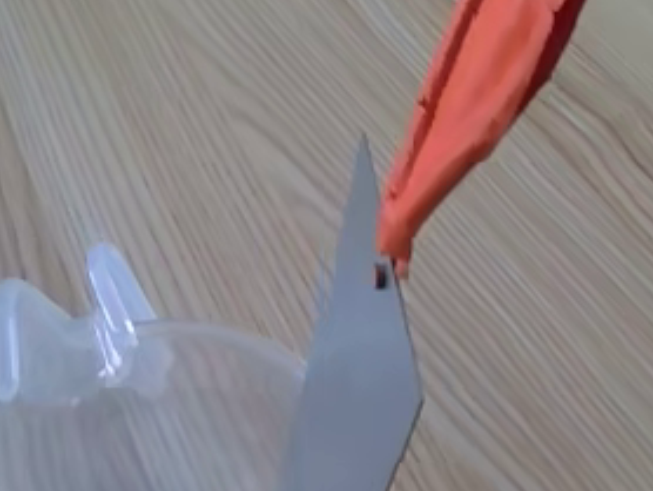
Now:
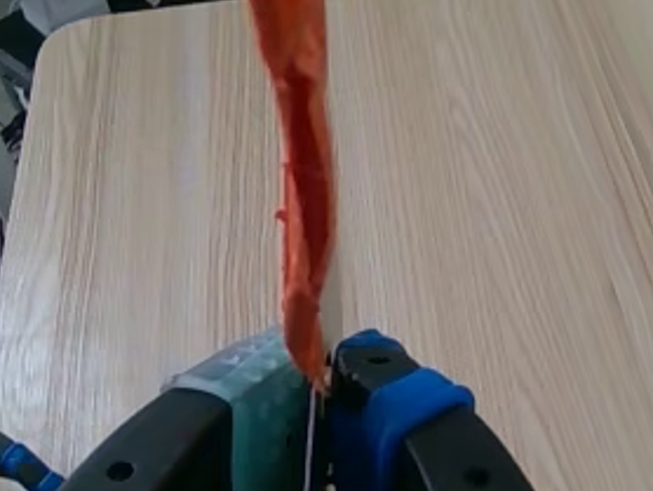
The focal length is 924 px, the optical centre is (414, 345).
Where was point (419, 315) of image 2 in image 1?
[88, 92]
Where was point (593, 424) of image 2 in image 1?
[340, 119]
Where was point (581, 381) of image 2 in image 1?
[311, 81]
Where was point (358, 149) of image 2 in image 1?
out of view
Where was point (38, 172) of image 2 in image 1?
out of view
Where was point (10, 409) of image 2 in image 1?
out of view
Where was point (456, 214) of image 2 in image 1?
out of view
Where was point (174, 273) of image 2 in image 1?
out of view
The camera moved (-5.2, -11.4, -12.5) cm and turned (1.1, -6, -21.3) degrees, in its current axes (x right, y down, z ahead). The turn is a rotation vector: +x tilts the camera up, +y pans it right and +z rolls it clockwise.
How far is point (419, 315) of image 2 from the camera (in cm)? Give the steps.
Same point in image 1: (88, 92)
Lens distortion: small
Corrected for the turn = (88, 92) rotated by (-1.1, 6, 21.3) degrees = (299, 36)
Parallax in y = 36 - 315 = -279 px
Pixels from centre = 36 - 345 = -309 px
Depth = (focal length · move down - pixels from centre · move ahead) / parallax = (924 · (-11.4) - (-309) · (-12.5)) / (-279) = (-10533.6 - 3862.5) / (-279) = -14396.1 / (-279) = 51.6 cm
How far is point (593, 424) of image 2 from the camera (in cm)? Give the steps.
Same point in image 1: (340, 119)
Lens distortion: small
Corrected for the turn = (340, 119) rotated by (-1.1, 6, 21.3) degrees = (518, 143)
Parallax in y = 143 - 424 = -281 px
Pixels from centre = 143 - 345 = -202 px
Depth = (focal length · move down - pixels from centre · move ahead) / parallax = (924 · (-11.4) - (-202) · (-12.5)) / (-281) = (-10533.6 - 2525) / (-281) = -13058.6 / (-281) = 46.5 cm
